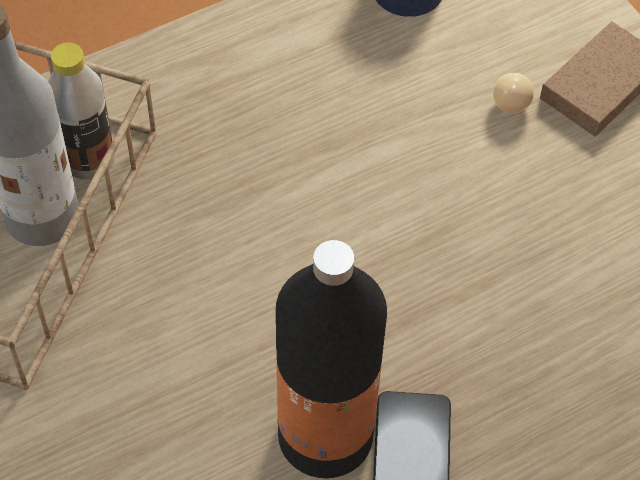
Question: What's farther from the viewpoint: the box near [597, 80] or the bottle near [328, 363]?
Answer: The box is the farther one.

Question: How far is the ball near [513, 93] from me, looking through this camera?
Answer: That's 1.50 m.

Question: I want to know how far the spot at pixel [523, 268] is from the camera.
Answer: Approximately 1.43 m.

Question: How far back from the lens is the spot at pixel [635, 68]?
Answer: It's 1.54 m away.

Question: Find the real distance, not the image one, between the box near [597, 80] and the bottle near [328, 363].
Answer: I get 0.57 m.

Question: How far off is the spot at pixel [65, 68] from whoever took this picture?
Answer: Maybe 1.35 m.

